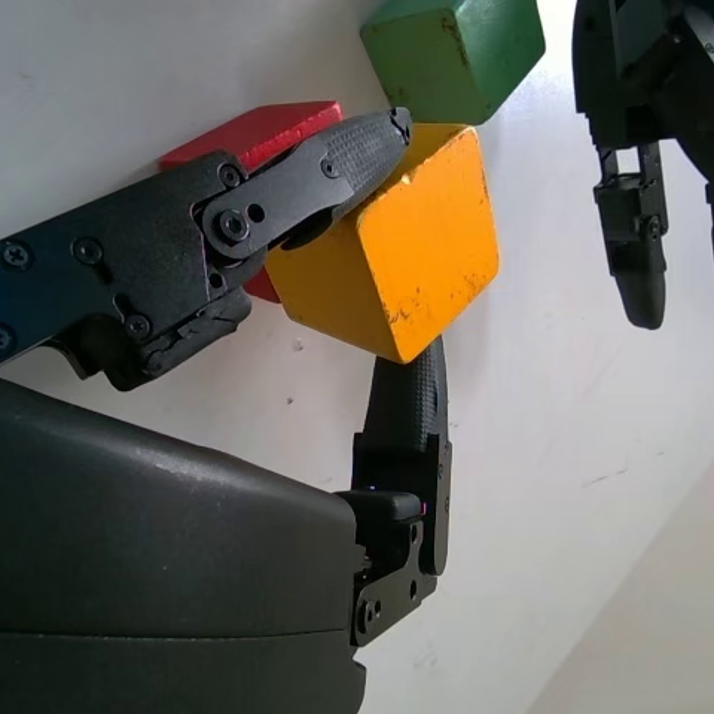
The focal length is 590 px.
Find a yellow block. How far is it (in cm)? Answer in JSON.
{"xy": [381, 283], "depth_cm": 12.6}
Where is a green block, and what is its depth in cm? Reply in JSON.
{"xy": [448, 58], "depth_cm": 21.1}
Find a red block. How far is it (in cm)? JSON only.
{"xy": [259, 134], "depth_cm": 17.3}
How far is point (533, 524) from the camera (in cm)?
43.6
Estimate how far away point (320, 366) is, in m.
0.261
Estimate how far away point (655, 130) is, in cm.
23.2
